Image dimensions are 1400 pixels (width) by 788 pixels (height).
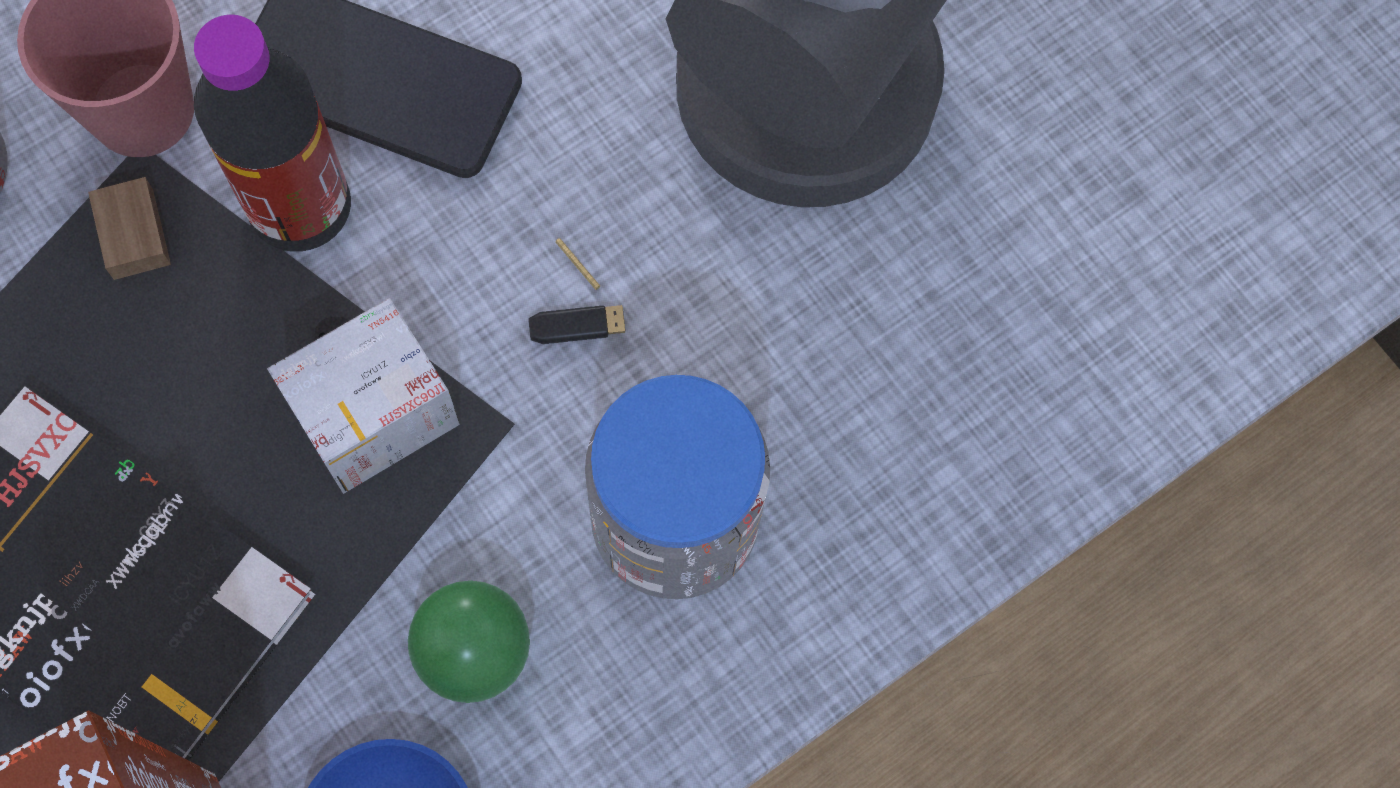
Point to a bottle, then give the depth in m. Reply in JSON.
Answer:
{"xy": [268, 136], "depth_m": 0.857}

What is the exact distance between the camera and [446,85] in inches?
39.34

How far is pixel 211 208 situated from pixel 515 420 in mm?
196

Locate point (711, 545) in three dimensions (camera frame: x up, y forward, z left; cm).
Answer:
(-6.7, 83.6, -0.5)

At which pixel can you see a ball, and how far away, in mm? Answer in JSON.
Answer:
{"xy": [468, 641], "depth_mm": 863}

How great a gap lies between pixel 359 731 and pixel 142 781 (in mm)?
189

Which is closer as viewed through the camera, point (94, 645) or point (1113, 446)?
point (94, 645)

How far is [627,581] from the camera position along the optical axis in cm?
91.7

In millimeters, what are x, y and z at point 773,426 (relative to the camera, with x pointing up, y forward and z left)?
(-16, 956, -37)

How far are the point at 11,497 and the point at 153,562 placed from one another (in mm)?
78

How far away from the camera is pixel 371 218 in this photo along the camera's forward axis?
0.984 metres

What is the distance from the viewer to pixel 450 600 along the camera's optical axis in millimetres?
873

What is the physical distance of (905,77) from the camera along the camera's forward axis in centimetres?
97.8

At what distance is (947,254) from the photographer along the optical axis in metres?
0.987

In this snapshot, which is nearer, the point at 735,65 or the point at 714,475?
the point at 714,475

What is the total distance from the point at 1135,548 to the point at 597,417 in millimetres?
739

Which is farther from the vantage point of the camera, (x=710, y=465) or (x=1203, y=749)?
(x=1203, y=749)

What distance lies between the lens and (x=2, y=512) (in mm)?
917

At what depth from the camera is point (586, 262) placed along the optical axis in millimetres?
980
